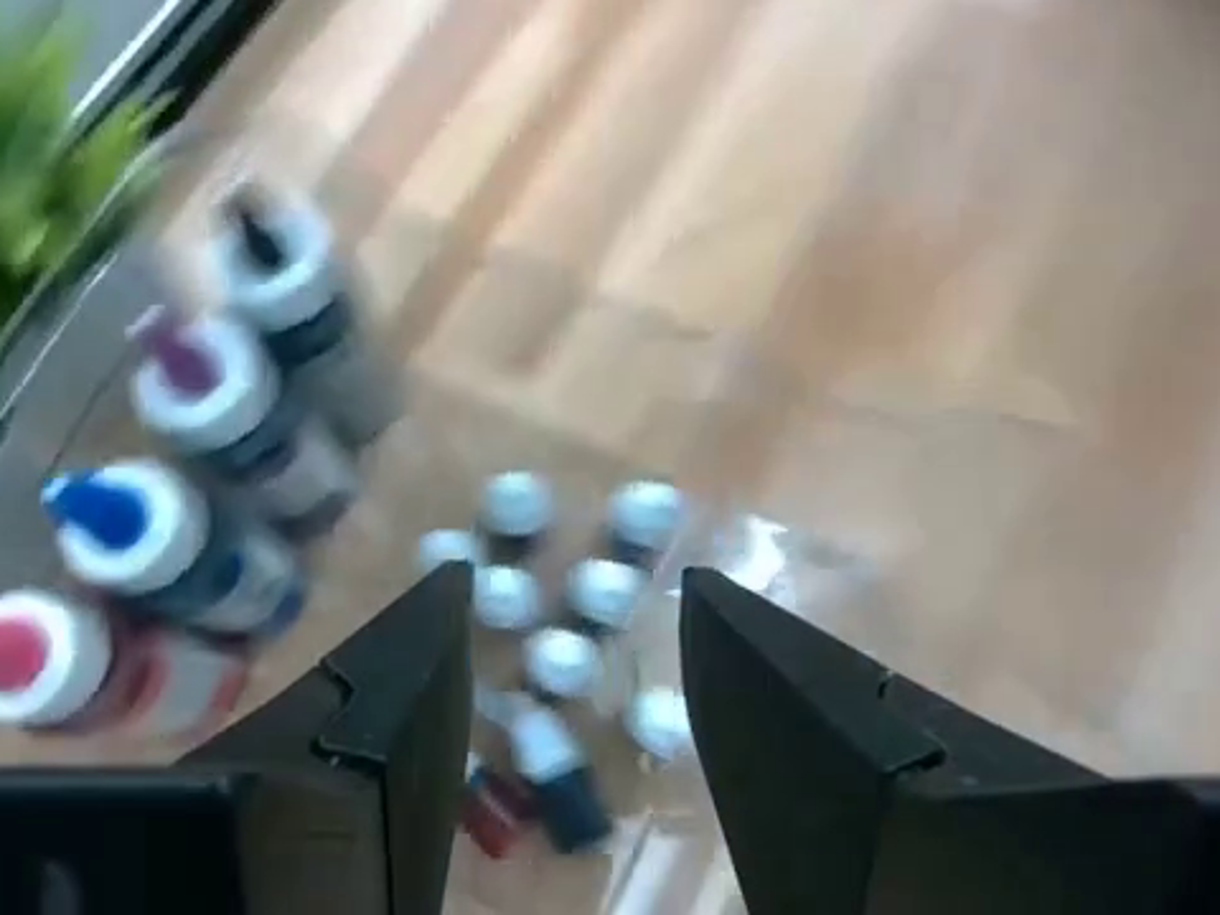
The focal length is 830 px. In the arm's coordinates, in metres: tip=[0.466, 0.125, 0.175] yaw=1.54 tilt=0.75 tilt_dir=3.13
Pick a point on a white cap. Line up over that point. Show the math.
White cap: pixel (603, 583)
Going straight down, the gripper lands at: (564, 723)
Offset right in the picture ~ 0.010 m
Offset up in the picture ~ 0.033 m
Picture right, in the arm's axes = (cos(yaw), sin(yaw)) = (cos(1.54), sin(1.54)) = (0.031, 1.000)
Picture up, in the arm's axes = (-sin(yaw), cos(yaw)) = (-1.000, 0.031)
Move = offset right * picture right + offset up * picture up = 0.010 * (0.031, 1.000) + 0.033 * (-1.000, 0.031) = (-0.033, 0.011) m
Goal = tip + move = (0.466, 0.125) + (-0.033, 0.011) = (0.433, 0.136) m
Length of the move = sqrt((-0.033)**2 + 0.011**2) = 0.035 m
Lined up already (within 0.02 m)? 0.035 >= 0.02, so no
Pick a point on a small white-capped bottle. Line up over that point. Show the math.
Small white-capped bottle: pixel (196, 570)
Going straight down, the gripper lands at: (564, 723)
Offset right in the picture ~ -0.088 m
Offset up in the picture ~ 0.028 m
Picture right, in the arm's axes = (cos(yaw), sin(yaw)) = (cos(1.54), sin(1.54)) = (0.031, 1.000)
Picture up, in the arm's axes = (-sin(yaw), cos(yaw)) = (-1.000, 0.031)
Move = offset right * picture right + offset up * picture up = -0.088 * (0.031, 1.000) + 0.028 * (-1.000, 0.031) = (-0.031, -0.087) m
Goal = tip + move = (0.466, 0.125) + (-0.031, -0.087) = (0.435, 0.038) m
Length of the move = sqrt((-0.031)**2 + (-0.087)**2) = 0.092 m
Lined up already (within 0.02 m)? 0.092 >= 0.02, so no
